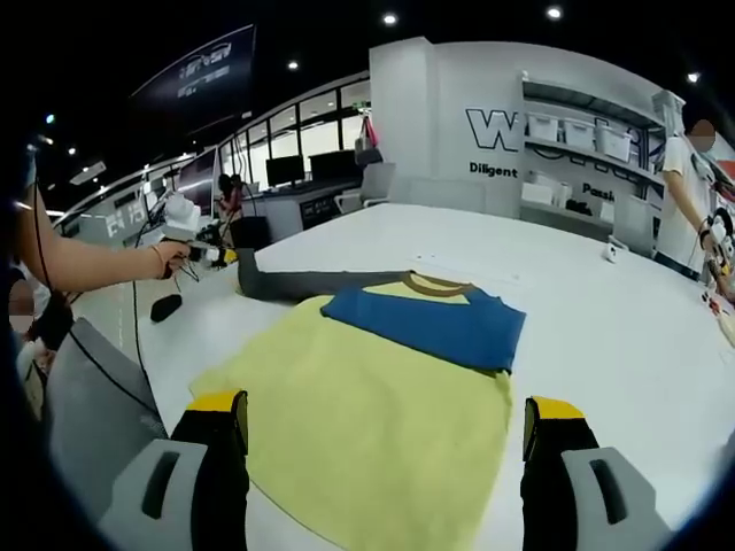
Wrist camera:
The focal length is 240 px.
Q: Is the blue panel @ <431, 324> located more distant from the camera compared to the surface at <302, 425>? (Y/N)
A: Y
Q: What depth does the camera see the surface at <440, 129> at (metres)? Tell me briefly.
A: The camera sees the surface at <440, 129> at a depth of 2.196 metres.
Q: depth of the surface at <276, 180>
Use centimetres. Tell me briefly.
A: Measured from the camera, the surface at <276, 180> is 252.2 centimetres away.
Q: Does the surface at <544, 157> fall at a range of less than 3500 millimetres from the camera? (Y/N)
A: Y
